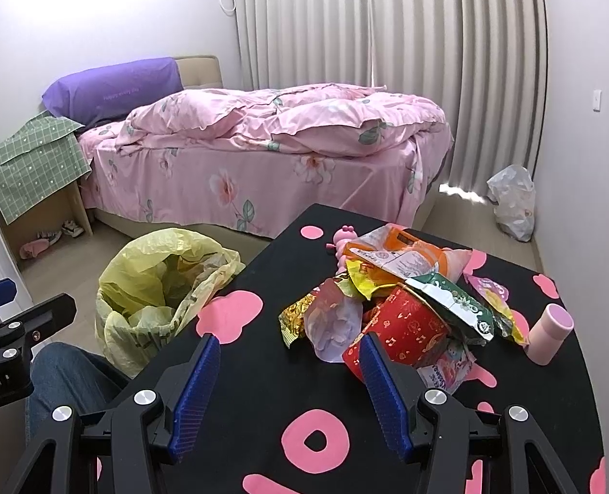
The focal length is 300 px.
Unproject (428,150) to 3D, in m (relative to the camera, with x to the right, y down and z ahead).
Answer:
(0.435, -0.341, 0.949)

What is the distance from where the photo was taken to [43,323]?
102mm

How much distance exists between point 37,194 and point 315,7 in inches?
99.46

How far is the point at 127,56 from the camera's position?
5.490 ft

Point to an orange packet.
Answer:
(405, 245)

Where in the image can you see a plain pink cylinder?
[550, 333]

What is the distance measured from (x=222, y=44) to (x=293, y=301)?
9.906ft

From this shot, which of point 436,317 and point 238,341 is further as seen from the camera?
point 238,341

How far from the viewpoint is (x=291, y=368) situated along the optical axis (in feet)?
0.895

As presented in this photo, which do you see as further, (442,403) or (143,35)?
(143,35)

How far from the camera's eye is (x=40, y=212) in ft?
4.630

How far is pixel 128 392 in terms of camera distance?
0.222 meters

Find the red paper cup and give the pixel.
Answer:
(405, 327)

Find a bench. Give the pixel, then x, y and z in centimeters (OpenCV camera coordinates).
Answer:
[269, 404], at (-2.9, 13.9, 23.7)

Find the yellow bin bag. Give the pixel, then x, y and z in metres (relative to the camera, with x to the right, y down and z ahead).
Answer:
(153, 288), at (-0.253, 0.068, 0.455)

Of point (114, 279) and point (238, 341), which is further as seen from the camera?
point (114, 279)

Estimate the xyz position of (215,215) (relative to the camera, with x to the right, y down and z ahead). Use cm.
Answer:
(-29.1, -10.6, 95.6)

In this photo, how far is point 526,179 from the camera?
4.696 feet

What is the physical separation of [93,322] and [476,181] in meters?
2.597

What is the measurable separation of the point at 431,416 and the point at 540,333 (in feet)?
1.127

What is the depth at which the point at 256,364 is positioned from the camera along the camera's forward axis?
0.899 feet

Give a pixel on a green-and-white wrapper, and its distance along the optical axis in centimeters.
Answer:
(457,309), 20.6 centimeters

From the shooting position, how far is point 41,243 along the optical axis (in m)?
1.436
